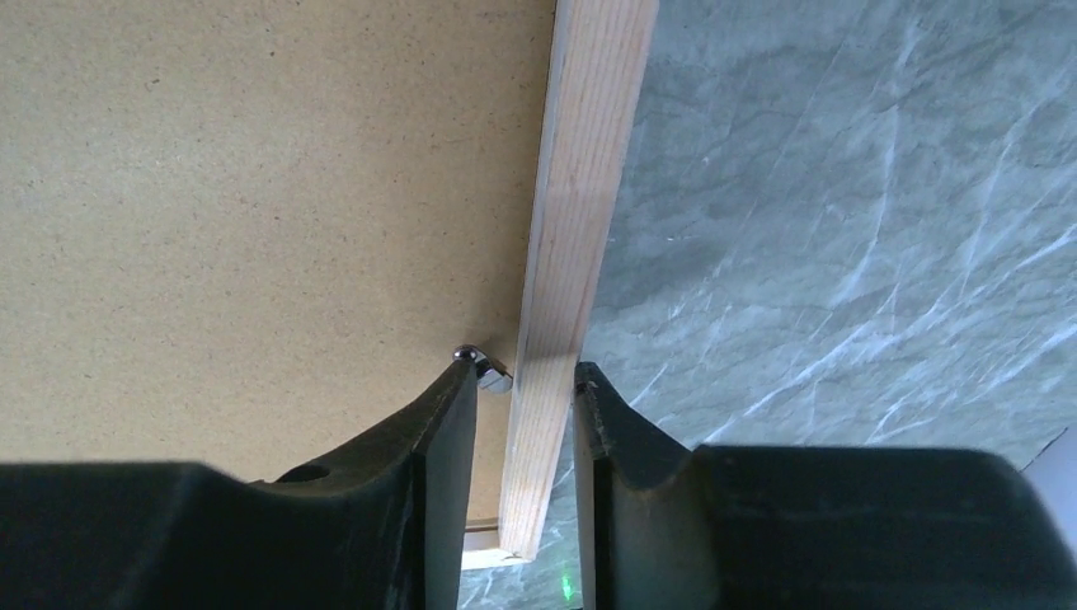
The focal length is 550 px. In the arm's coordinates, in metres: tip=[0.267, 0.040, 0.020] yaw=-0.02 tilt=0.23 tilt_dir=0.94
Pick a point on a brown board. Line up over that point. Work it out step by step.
Brown board: pixel (271, 153)
Going straight down, the gripper lands at: (525, 360)
Error right in the picture: about -0.050 m
Error up in the picture: about 0.061 m
Picture right, in the arm's axes = (cos(yaw), sin(yaw)) = (cos(-0.02), sin(-0.02)) = (1.000, -0.020)
Picture up, in the arm's axes = (-sin(yaw), cos(yaw)) = (0.020, 1.000)
Move = error right * picture right + error up * picture up = -0.050 * (1.000, -0.020) + 0.061 * (0.020, 1.000) = (-0.049, 0.062) m
Goal = tip + move = (0.267, 0.040) + (-0.049, 0.062) = (0.218, 0.102) m
Distance to move = sqrt((-0.049)^2 + 0.062^2) = 0.079 m
Lined up before the move (within 0.02 m)? 0.079 >= 0.02, so no
